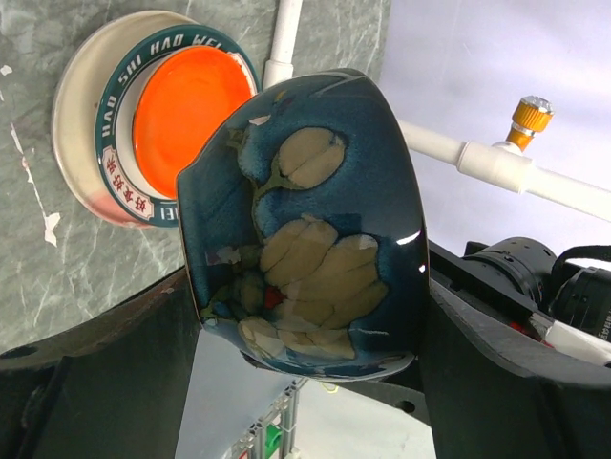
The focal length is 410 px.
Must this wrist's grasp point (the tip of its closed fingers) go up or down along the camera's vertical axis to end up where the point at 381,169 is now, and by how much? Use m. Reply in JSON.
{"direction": "up", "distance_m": 0.035}

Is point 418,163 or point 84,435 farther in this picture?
point 418,163

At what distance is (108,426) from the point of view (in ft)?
0.266

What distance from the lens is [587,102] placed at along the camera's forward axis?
0.594 metres

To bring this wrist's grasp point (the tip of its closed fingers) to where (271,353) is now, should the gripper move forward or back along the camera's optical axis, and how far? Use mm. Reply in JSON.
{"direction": "back", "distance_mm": 19}

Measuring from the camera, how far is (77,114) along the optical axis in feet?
1.096

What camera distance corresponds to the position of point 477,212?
2.549 feet

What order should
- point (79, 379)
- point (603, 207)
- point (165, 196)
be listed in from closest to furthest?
1. point (79, 379)
2. point (603, 207)
3. point (165, 196)

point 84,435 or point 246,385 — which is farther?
point 246,385

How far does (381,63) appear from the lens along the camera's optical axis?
0.739 meters

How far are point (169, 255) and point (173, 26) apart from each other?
257 mm

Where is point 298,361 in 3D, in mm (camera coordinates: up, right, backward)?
(-42, -2, -132)

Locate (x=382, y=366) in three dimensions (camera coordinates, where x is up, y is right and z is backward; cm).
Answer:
(-4.2, 2.4, -12.6)

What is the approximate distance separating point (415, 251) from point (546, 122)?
41.1 cm

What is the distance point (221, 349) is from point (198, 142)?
37.9 cm

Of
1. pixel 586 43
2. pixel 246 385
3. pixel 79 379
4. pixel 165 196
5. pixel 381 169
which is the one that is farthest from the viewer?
pixel 246 385

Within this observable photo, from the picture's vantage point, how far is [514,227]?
0.747m

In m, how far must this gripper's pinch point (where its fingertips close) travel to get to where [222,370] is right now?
0.617

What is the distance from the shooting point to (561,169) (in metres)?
0.657

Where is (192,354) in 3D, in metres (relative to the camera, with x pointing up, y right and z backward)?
(-0.039, -0.035, -0.131)

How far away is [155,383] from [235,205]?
5.1cm

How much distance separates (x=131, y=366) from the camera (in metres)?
0.090

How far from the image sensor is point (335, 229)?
111 mm

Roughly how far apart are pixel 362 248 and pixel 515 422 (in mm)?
56

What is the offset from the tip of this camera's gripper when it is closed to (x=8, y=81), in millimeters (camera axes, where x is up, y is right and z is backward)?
(125, -217, -158)

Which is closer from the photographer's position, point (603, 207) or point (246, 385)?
point (603, 207)

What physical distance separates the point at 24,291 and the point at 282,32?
37.5 centimetres
